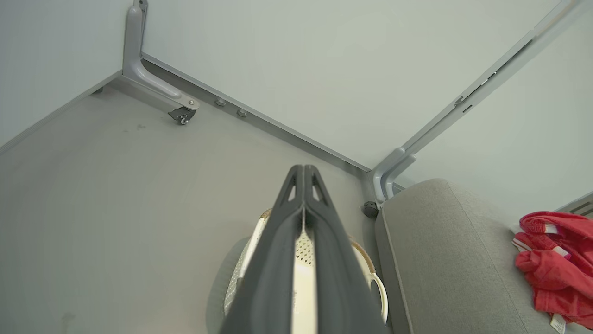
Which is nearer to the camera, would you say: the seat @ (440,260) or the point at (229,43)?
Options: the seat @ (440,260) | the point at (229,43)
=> the seat @ (440,260)
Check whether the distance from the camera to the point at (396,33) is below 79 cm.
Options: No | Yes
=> Yes
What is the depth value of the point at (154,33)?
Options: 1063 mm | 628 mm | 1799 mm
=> 628 mm
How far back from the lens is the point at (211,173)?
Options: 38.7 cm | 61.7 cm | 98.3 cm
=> 61.7 cm
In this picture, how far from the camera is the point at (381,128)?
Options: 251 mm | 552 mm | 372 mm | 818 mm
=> 818 mm
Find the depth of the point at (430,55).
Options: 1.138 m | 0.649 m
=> 0.649 m
